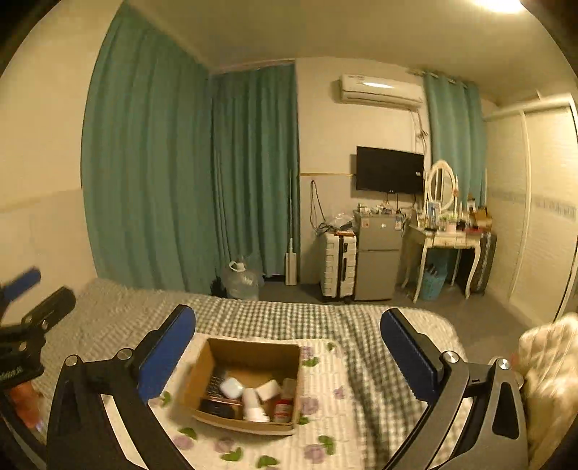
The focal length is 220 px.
| the surface at (278, 232) rearward offset from the grey checked bedspread seen at (271, 318) | 171 centimeters. |
| greater camera distance (the white floral quilted mat seen at (325, 415), the surface at (246, 191)) | The surface at (246, 191). |
| 3D dist the grey checked bedspread seen at (271, 318) to the white floral quilted mat seen at (325, 415) | 37 centimeters. |
| the surface at (277, 51) z distance from camera | 173 centimeters. |
| the surface at (420, 145) camera range | 192 centimeters. |
| camera-to-surface at (261, 141) distance | 215 centimeters. |
| 3D dist the surface at (441, 139) to the surface at (246, 191) | 224 centimeters. |
| camera-to-surface at (441, 139) distance | 180 centimeters. |
